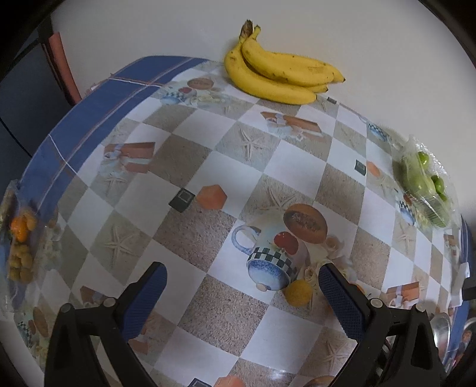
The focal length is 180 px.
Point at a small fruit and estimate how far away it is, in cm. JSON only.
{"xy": [285, 239], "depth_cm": 17.8}
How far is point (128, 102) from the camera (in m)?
0.250
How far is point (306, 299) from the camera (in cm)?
14.2
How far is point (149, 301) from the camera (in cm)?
8.0
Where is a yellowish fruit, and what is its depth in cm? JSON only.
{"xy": [298, 293], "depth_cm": 14.1}
